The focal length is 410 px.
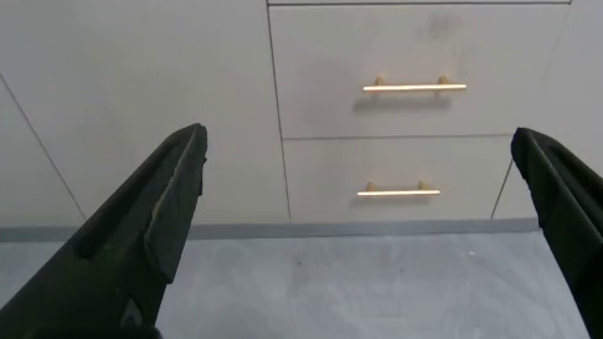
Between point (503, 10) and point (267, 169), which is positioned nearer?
point (503, 10)

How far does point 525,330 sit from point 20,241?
105.7cm

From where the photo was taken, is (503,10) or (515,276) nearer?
(503,10)

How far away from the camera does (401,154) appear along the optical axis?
724 millimetres

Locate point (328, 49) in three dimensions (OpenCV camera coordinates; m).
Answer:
(0.039, -0.174, 0.577)

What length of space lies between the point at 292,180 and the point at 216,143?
15.9 centimetres

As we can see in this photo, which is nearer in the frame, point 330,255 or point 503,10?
point 503,10

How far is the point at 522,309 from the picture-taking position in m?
0.77

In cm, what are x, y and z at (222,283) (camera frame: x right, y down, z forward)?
(-15.7, 22.8, 84.5)

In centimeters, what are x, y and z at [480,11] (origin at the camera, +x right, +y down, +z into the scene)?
(24.8, -21.9, 53.4)

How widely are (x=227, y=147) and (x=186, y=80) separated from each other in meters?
0.14

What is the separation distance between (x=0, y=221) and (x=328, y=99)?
0.73m

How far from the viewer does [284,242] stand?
2.920ft

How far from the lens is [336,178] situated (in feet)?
2.54

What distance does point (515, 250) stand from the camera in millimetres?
837

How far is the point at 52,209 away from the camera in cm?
83.9

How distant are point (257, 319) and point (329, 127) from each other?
1.293 feet

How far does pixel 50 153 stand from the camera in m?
0.73

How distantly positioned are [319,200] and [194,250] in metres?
0.30

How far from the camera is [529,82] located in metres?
0.61

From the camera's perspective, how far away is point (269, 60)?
1.946ft
